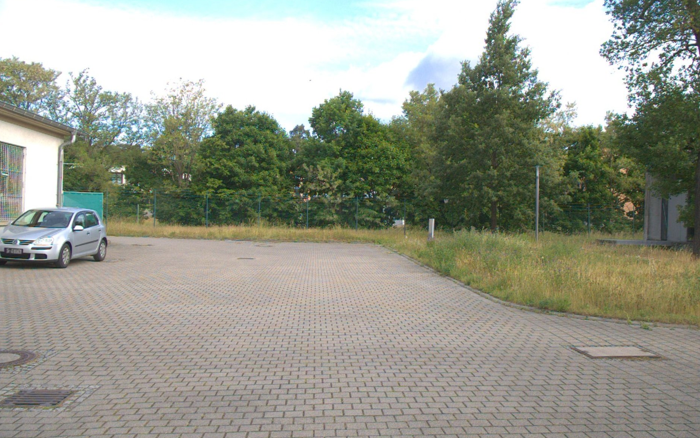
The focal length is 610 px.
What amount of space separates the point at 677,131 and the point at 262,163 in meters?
34.5

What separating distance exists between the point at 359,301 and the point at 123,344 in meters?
4.33

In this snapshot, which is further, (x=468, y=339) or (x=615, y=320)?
(x=615, y=320)

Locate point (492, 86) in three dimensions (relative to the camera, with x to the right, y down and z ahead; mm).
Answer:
(8432, -7462, 35813)

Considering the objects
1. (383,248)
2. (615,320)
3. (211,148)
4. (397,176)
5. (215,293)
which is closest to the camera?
(615,320)

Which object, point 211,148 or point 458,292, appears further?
point 211,148

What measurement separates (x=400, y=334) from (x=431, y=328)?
2.02 ft

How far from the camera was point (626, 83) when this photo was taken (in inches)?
868

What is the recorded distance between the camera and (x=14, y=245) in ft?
48.0

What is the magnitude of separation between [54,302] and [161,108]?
4055cm

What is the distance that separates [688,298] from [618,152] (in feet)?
43.0

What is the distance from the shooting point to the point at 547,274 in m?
11.1

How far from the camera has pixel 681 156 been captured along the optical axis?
64.1ft

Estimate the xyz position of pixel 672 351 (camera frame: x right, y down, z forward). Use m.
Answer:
(3.76, 1.47, 7.04)

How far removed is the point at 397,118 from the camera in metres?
51.6

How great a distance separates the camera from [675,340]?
24.8 ft

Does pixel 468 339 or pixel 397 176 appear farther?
pixel 397 176

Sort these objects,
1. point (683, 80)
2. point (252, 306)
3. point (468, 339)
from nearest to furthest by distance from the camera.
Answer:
point (468, 339) → point (252, 306) → point (683, 80)

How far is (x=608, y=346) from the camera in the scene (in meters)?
7.18

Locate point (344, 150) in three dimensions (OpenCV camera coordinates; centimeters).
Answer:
(-44, -539, 5042)

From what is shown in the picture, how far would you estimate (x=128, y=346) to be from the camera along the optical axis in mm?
7274

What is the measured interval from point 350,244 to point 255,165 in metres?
22.6

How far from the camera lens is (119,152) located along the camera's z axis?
50.8 metres
